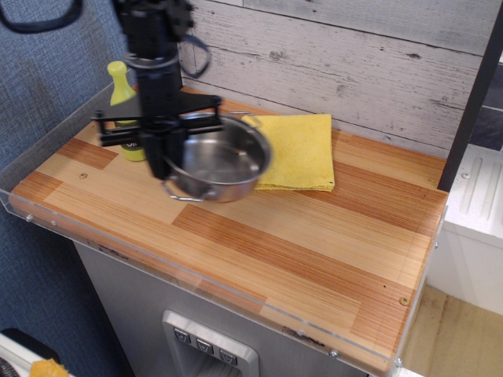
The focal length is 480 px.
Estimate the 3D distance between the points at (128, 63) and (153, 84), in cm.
2.3
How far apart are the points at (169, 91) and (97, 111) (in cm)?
6.1
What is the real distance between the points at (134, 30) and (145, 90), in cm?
4.5
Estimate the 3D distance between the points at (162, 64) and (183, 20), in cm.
3.5
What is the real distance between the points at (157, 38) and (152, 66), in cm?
2.0
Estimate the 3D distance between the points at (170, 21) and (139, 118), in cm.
8.1
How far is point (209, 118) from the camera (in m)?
0.398
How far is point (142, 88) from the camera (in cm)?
35.3
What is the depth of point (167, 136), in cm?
39.2
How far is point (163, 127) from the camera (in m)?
0.388
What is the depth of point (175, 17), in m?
0.325
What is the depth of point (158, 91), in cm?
35.8
